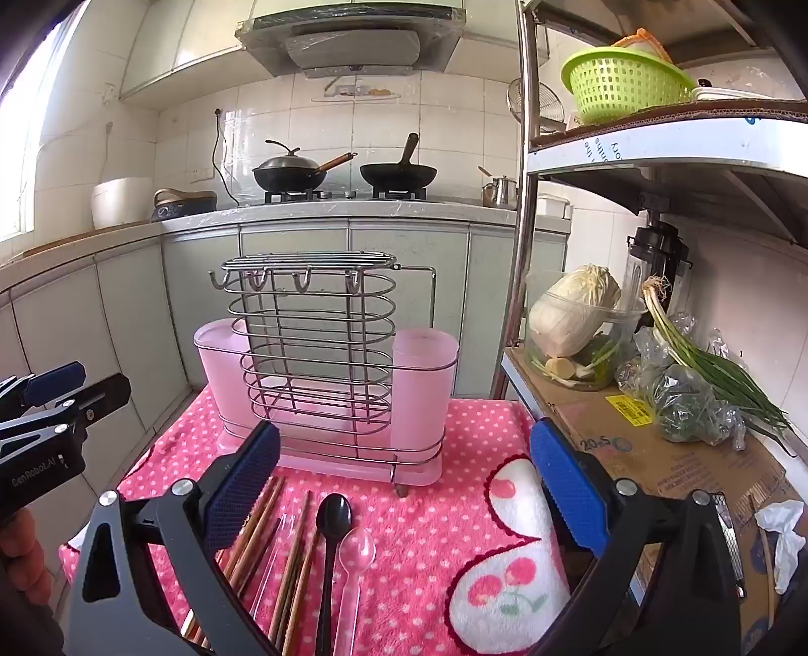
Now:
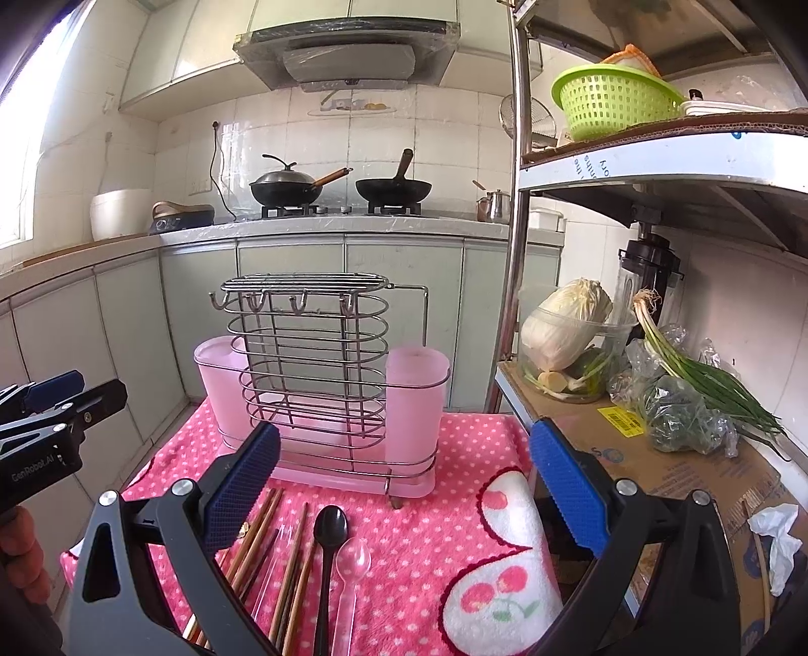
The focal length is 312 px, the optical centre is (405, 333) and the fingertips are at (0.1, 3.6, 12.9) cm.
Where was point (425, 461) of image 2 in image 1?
[432, 448]
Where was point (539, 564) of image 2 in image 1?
[547, 556]
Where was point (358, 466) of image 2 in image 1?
[363, 452]
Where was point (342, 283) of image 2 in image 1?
[348, 260]
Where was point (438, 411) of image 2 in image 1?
[445, 396]
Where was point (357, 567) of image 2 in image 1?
[361, 558]
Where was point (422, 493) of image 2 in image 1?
[428, 481]
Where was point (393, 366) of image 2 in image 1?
[399, 347]
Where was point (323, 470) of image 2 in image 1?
[327, 457]
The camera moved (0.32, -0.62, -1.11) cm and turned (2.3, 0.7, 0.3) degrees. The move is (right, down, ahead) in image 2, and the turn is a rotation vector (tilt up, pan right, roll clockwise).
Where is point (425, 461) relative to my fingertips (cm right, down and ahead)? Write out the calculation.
Match in image 1: (432, 448)
Lens distortion: small
Without the rotation = (432, 448) rotated by (-2.3, -0.7, -0.3) degrees = (429, 462)
Parallax in x = 429 - 425 = 4 px, too small to triangulate
Estimated depth ≈ 31.2 cm
Right of the camera ≈ 2.2 cm
Down from the camera ≈ 13.7 cm
From the fingertips = (right, down, depth) - fingertips = (2.2, 13.7, 31.2) - (0.1, 3.6, 12.9) = (2.1, 10.1, 18.3) cm
Between the fingers? no
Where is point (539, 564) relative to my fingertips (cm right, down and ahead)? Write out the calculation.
Match in image 1: (547, 556)
Lens distortion: too large to triangulate
Estimated depth ≈ 22.0 cm
Right of the camera ≈ 13.1 cm
Down from the camera ≈ 22.7 cm
From the fingertips = (right, down, depth) - fingertips = (13.1, 22.7, 22.0) - (0.1, 3.6, 12.9) = (13.0, 19.1, 9.1) cm
Between the fingers? no
